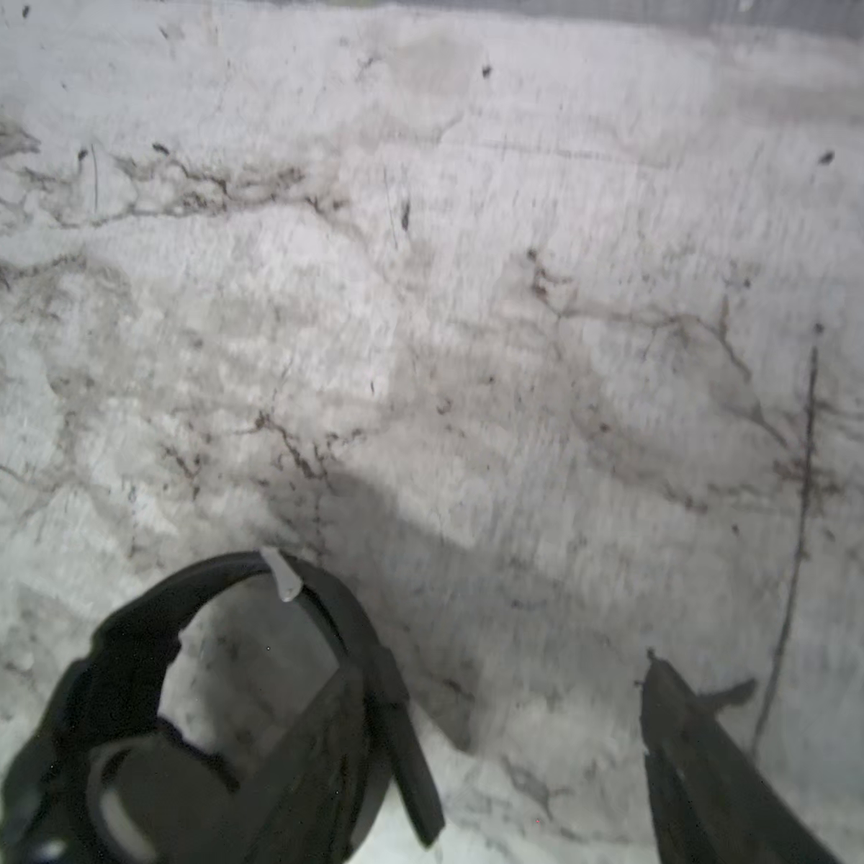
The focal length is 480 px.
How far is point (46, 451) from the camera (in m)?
0.155
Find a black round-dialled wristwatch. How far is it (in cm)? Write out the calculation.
Pixel: (113, 793)
Edges: (47, 706), (407, 706)
Size in the image = 407 − 47 = 360 px
Actual size ≈ 7.6 cm
Depth = focal length × actual size ÷ size in the image = 480 × 7.6 ÷ 360 = 10.1 cm
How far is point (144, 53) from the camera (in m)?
0.173
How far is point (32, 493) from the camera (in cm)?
15.3
